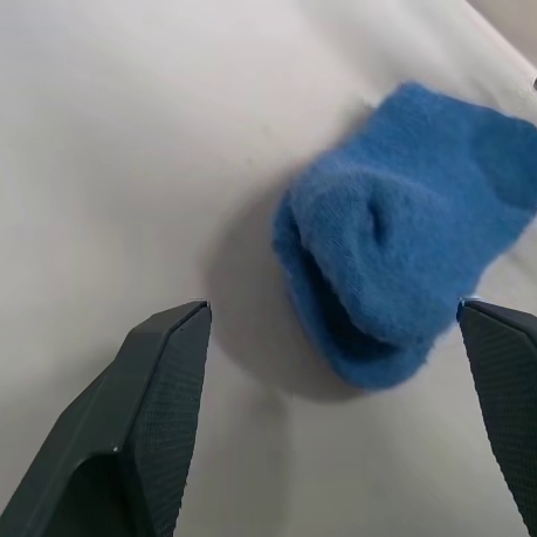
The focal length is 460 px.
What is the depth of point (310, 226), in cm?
12.7
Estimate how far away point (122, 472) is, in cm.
5.9
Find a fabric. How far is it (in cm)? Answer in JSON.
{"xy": [390, 228], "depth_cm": 13.3}
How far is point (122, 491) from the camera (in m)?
0.060
